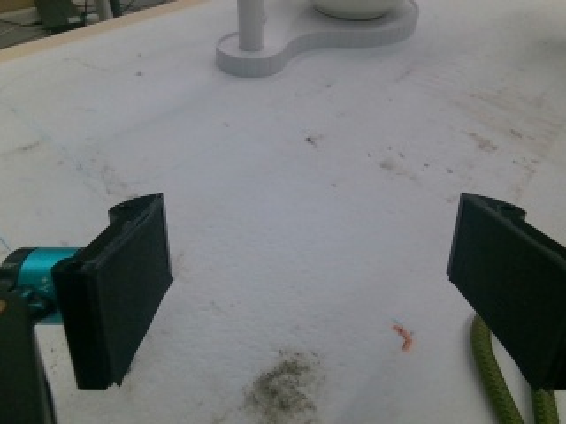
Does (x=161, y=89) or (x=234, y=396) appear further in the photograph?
(x=161, y=89)

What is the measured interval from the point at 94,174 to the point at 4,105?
112 millimetres

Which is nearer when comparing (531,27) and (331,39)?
(331,39)

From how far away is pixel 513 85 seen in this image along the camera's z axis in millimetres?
319

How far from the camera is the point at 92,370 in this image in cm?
7.2

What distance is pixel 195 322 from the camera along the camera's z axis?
6.25 inches

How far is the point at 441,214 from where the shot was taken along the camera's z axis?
210 mm

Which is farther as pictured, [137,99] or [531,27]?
[531,27]

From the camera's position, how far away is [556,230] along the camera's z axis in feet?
0.68

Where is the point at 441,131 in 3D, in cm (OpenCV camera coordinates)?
(10.9, -5.6, 26.7)

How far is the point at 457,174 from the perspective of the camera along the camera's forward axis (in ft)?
0.77

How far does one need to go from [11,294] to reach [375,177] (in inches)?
7.66

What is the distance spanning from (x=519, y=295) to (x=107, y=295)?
0.275 ft

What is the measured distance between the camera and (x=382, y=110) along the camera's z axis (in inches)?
11.06

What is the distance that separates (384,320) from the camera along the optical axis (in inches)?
6.47

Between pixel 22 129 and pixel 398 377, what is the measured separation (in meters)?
0.26

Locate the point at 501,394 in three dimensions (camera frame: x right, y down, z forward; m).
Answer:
(0.080, 0.067, 0.141)

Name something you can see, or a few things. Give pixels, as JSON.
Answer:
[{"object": "green cord", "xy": [497, 378]}]
